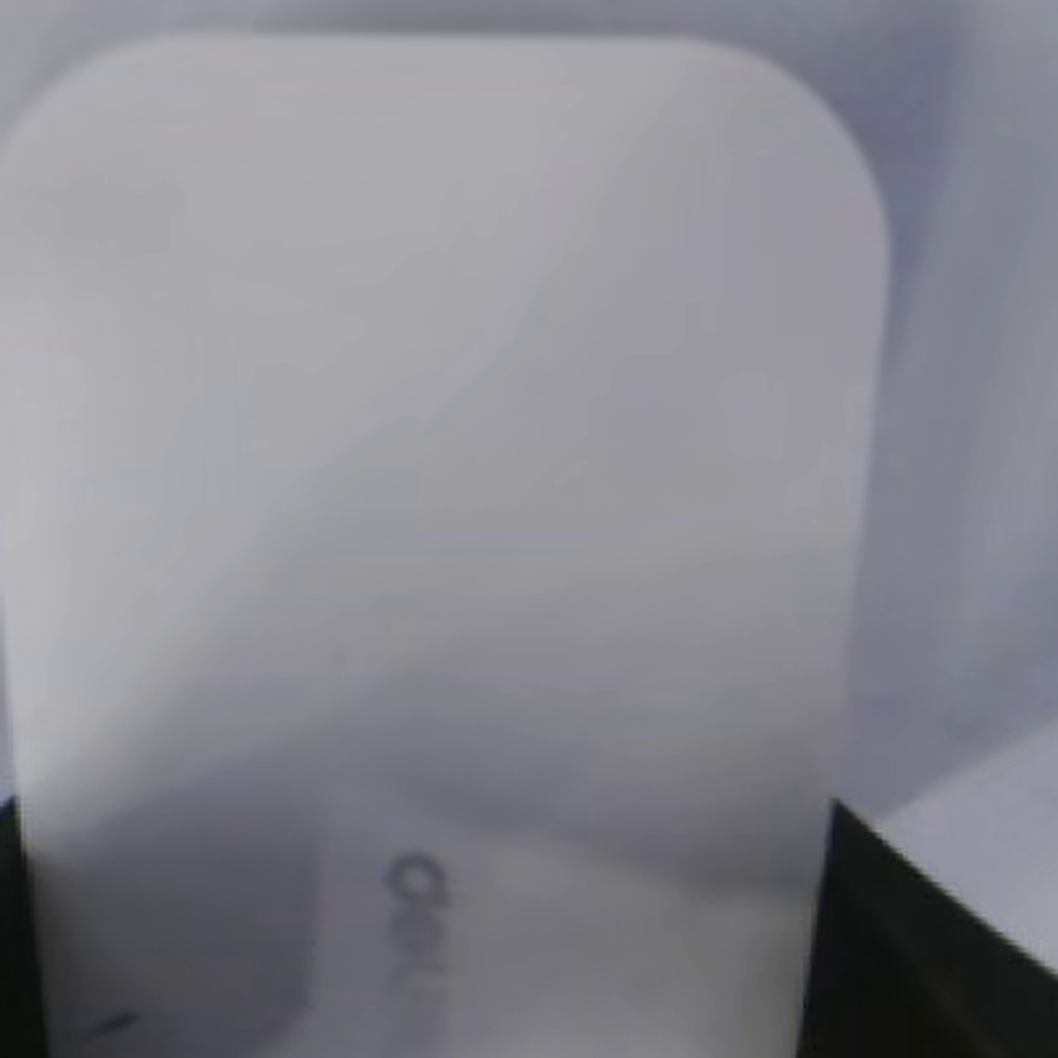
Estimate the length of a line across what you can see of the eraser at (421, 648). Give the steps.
True size ≈ 6.0 cm
Endpoints: (3, 648), (846, 648)
Apparent size = 846 - 3 = 843 px
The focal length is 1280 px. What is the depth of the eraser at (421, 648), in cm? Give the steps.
Distance = focal length · true size / apparent size = 1280 · 6.0 / 843 = 9.1 cm
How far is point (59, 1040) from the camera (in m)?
0.104
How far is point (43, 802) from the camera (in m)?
0.096
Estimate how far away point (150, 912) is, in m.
0.099
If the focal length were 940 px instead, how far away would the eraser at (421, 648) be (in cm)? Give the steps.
Distance = focal length · true size / apparent size = 940 · 6.0 / 843 = 6.7 cm
